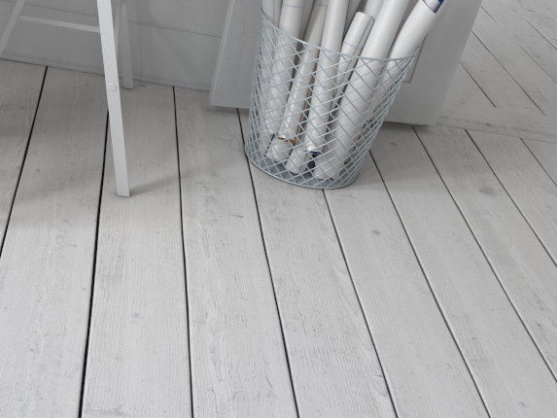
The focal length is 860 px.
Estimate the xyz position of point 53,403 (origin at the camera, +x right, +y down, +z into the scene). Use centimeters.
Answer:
(-34, 29, 127)

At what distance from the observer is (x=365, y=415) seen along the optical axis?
1.42 meters

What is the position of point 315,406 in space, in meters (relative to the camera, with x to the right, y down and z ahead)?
(0.06, 0.32, 1.41)

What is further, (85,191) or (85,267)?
(85,191)

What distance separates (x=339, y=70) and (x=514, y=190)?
2.06ft

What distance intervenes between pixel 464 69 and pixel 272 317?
1759 millimetres

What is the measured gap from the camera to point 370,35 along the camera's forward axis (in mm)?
1984

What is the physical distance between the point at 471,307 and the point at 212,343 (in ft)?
1.93

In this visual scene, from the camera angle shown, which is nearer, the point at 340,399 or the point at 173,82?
the point at 340,399

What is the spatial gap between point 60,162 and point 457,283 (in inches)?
35.2

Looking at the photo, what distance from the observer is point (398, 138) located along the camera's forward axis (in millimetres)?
2429

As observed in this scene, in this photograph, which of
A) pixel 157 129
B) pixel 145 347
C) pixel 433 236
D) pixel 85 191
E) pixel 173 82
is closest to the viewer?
pixel 145 347

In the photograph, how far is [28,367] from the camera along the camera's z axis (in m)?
1.32

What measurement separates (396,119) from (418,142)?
0.30 ft

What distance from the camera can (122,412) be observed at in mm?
1290

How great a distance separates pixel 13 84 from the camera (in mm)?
2157

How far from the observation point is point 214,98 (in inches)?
88.8

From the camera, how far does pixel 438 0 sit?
6.44ft

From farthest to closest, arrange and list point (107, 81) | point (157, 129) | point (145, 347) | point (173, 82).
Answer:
1. point (173, 82)
2. point (157, 129)
3. point (107, 81)
4. point (145, 347)

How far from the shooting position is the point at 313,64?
2016 mm

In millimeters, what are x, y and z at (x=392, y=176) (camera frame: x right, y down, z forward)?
(285, -81, 2216)

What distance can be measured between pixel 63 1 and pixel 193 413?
1317 mm
